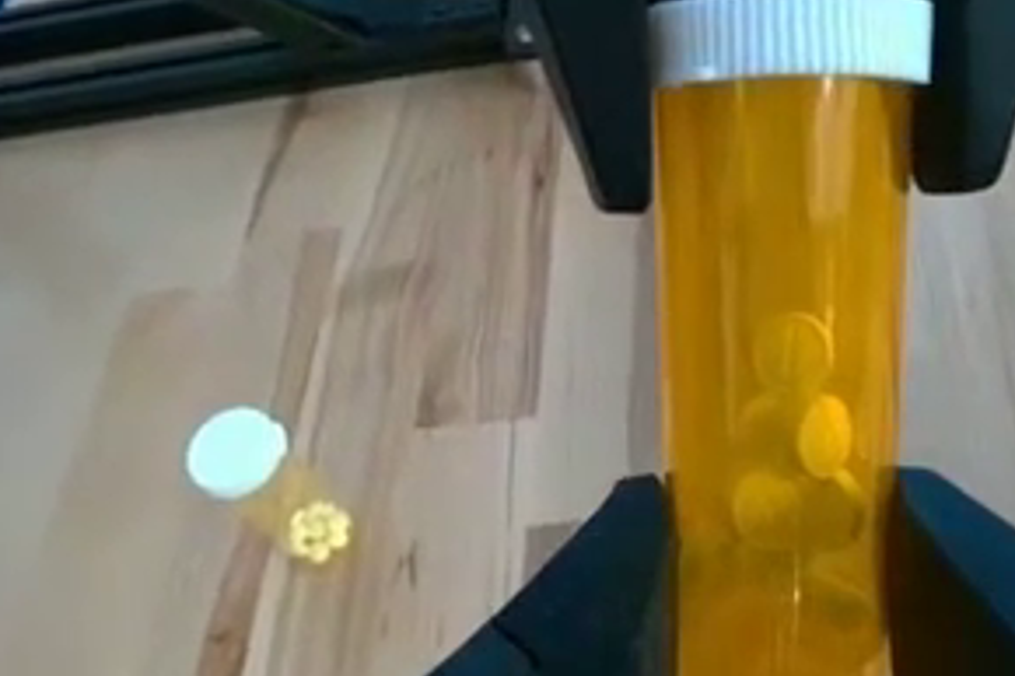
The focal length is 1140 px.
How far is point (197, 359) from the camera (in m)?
0.42
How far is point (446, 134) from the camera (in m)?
0.47
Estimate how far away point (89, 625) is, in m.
0.37
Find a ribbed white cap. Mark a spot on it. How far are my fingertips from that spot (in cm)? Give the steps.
Where the fingertips would meet: pixel (787, 519), depth: about 10.9 cm
Ribbed white cap: pixel (806, 29), depth: about 9.0 cm
Ahead = object depth - fingertip depth = 9.0 - 10.9 = -1.9 cm
Right of the fingertips: about 0.0 cm
Down from the fingertips: about -4.2 cm
Total distance = sqrt(ahead^2 + right^2 + down^2) = sqrt((-1.9)^2 + 0.0^2 + (-4.2)^2) = 4.6 cm
